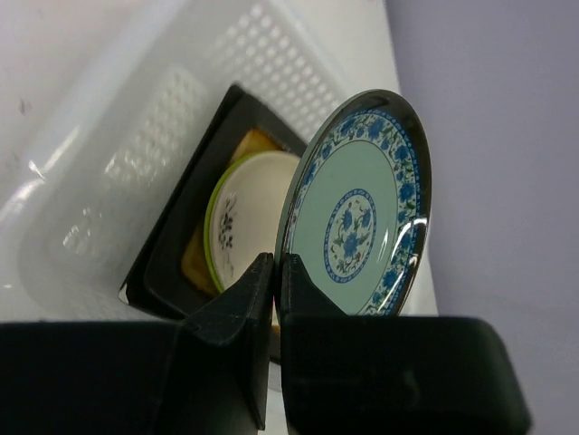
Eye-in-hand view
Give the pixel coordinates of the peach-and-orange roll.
The camera can't see the peach-and-orange roll from here.
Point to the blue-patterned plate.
(362, 208)
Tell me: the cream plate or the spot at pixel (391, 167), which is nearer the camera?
the spot at pixel (391, 167)
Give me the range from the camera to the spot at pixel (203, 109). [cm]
~29.8 cm
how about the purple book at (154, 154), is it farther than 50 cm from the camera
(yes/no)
I don't see the purple book anywhere in the frame.
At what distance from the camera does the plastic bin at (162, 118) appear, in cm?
~27.0 cm
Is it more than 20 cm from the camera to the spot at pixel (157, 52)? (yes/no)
yes
